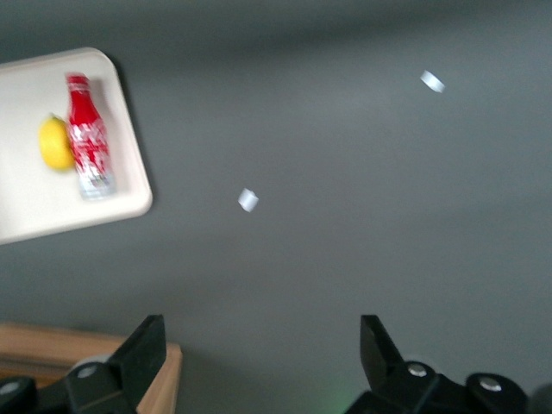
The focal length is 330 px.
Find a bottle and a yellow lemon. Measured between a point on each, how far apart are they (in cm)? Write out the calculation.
Bottle: at (87, 133), depth ≈ 50.6 cm
Yellow lemon: at (56, 153), depth ≈ 50.3 cm
Difference across the image ≈ 5.6 cm
Depth difference = 50.6 - 50.3 = 0.3 cm
Straight-line distance = sqrt(difference across the image^2 + depth difference^2) = sqrt(5.6^2 + 0.3^2) = 5.6 cm
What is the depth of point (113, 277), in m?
0.598
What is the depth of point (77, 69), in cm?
52.7
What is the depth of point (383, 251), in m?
0.621
